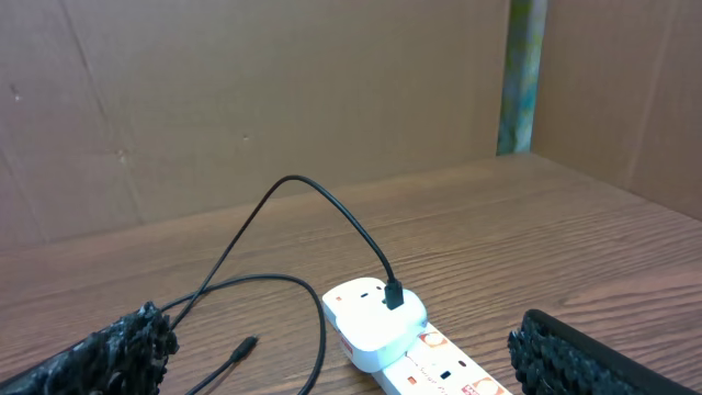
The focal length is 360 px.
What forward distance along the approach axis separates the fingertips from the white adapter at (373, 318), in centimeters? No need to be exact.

Something like 14 centimeters.

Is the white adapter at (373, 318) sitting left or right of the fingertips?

My answer: right.

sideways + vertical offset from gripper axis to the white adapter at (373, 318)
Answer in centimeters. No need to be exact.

Move the gripper 2 centimeters right and 13 centimeters down.

